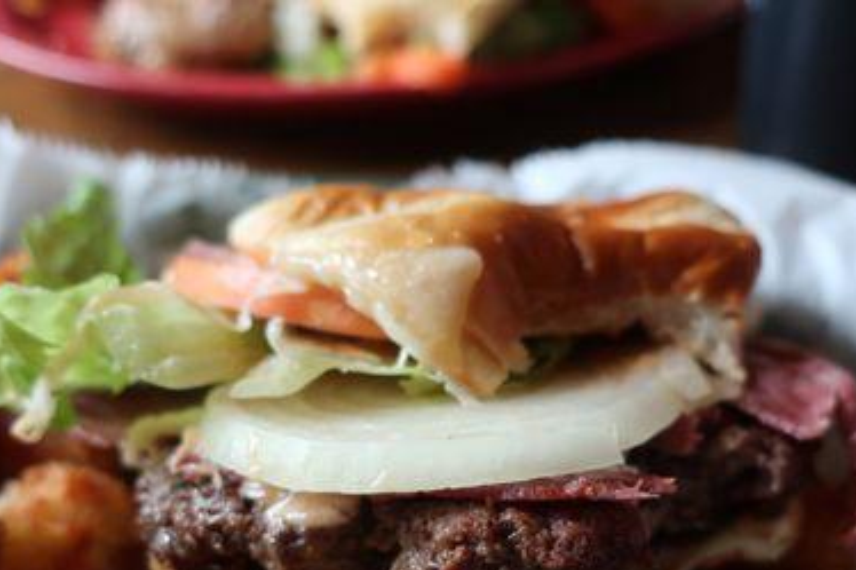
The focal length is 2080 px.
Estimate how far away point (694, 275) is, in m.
0.357
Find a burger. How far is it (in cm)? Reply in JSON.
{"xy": [454, 440], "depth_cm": 32.8}
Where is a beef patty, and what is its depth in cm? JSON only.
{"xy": [468, 527], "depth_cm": 32.3}
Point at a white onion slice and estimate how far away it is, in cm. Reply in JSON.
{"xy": [458, 431], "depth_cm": 33.0}
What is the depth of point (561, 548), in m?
0.322
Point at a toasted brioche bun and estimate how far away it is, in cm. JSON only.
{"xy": [504, 268], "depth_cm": 34.4}
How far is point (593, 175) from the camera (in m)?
0.466
